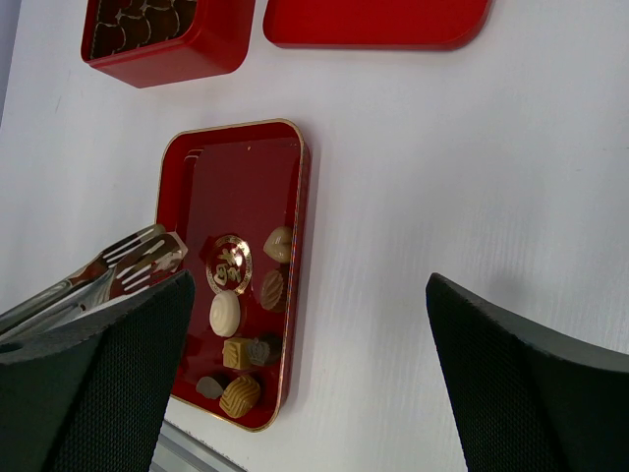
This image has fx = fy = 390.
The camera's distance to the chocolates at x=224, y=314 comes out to 31.9 centimetres.
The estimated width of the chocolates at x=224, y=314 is 2.7 centimetres.
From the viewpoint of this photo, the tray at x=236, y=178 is 34.0 centimetres away.
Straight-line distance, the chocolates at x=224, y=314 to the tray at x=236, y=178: 11.7 centimetres.
